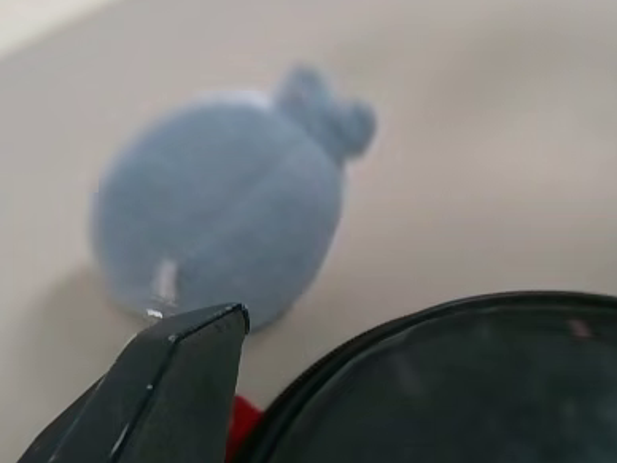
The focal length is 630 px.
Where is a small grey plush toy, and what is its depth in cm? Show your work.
Position in the image: (218, 209)
Edge pixels: (124, 151), (332, 233)
Apparent size = sqrt((332 - 124)**2 + (233 - 151)**2) = 224 px
Physical size ~ 7.1 cm
Distance = focal length * physical size / apparent size = 630 * 7.1 / 224 = 20.0 cm
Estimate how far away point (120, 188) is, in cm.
19.7
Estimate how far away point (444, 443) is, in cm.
18.0
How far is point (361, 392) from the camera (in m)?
0.190
